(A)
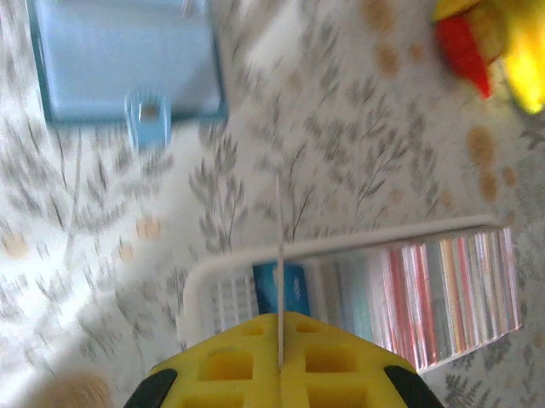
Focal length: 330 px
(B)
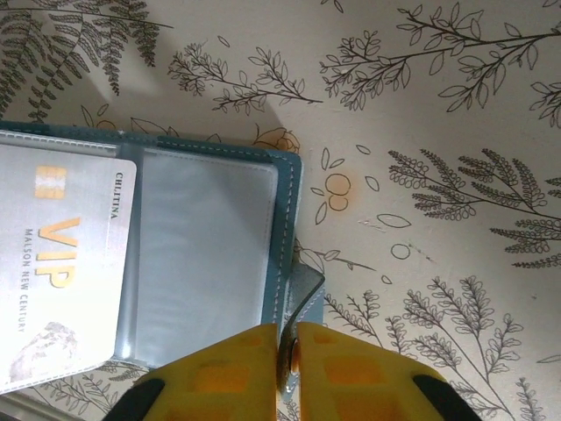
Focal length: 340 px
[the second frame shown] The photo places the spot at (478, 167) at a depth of 11.0 centimeters.
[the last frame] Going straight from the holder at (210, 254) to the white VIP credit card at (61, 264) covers 5.2 centimeters.
